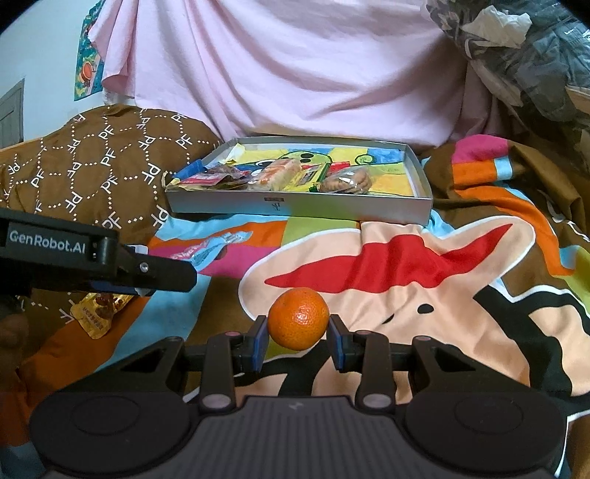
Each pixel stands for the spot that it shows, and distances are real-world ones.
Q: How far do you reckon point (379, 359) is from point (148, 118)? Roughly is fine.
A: 0.54 m
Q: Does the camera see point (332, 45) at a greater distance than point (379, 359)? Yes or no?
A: yes
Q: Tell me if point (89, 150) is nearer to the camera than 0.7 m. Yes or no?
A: yes
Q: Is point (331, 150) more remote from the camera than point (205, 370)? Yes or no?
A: yes
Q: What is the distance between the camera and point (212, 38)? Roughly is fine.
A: 0.44 m
